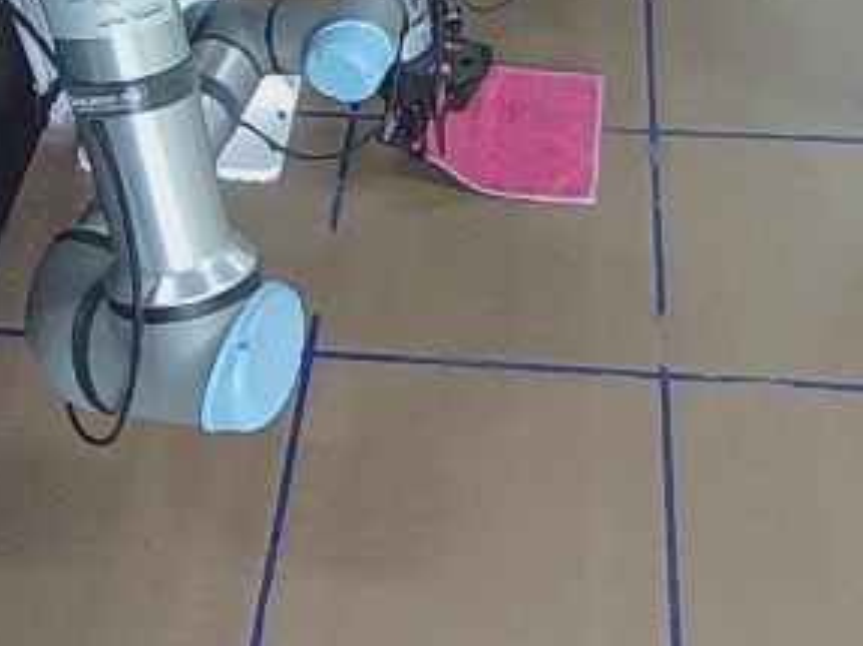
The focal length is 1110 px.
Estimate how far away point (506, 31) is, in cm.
158.5
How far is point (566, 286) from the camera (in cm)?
130.8
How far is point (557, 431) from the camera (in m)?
1.195
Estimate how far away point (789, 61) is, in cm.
155.3
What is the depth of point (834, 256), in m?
1.342
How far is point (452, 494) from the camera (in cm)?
115.0
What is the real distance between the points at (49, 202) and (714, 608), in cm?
93.3
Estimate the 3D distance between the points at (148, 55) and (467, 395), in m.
0.596
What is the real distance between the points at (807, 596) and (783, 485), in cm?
12.6
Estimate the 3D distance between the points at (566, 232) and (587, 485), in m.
0.354
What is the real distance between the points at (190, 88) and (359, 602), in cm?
53.7
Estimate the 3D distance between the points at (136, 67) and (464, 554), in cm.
58.0
